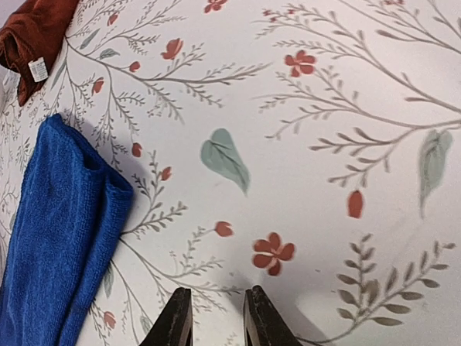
Operator: With the gripper at the image centre, which of its sides is more likely to bump the red towel at pixel (x=32, y=34), right or left?
Robot: Left
Operator: If the photo were mistakenly rotated 180 degrees and then flipped top-to-bottom, which side of centre would the blue towel at pixel (x=75, y=204) be on, right or left?
Robot: Right
Operator: Panning which way, left or right, would bring the small white tag at pixel (x=37, y=66) through the centre of the view before it exits?
Robot: Left
